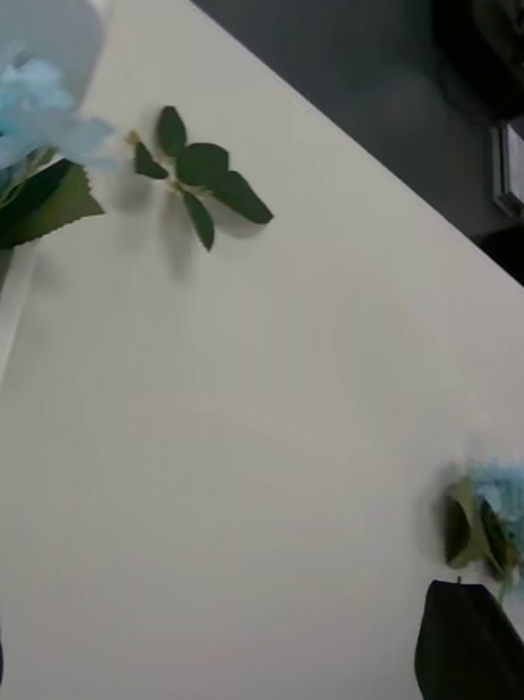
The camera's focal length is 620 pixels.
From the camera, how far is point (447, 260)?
approximately 71.0 cm

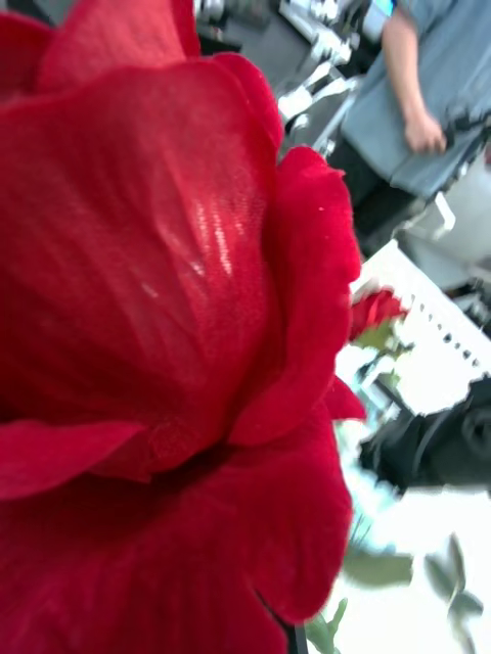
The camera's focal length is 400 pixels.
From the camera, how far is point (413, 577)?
approximately 50.1 cm

